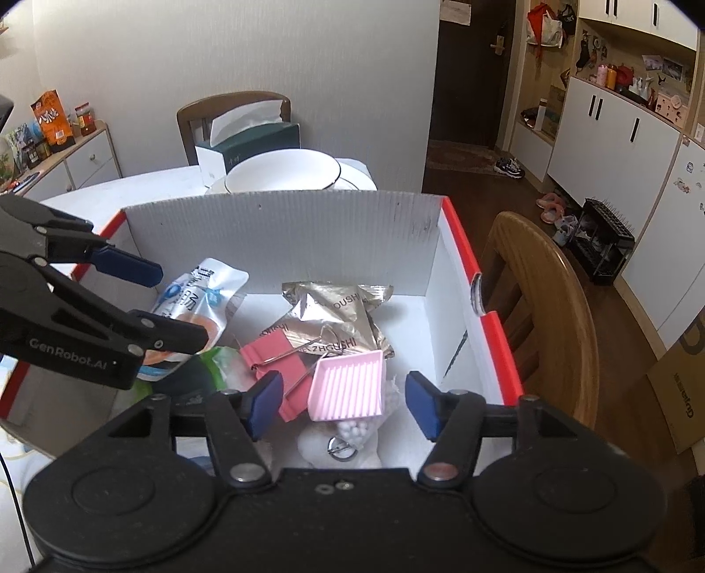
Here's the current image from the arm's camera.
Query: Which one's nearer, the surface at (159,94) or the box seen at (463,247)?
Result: The box seen at (463,247)
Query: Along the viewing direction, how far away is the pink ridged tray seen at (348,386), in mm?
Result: 187 mm
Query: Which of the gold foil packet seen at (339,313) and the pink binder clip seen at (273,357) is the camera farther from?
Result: The gold foil packet
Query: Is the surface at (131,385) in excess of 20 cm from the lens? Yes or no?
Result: No
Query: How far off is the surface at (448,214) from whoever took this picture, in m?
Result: 0.221 m
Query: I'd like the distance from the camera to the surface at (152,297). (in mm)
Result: 293 mm
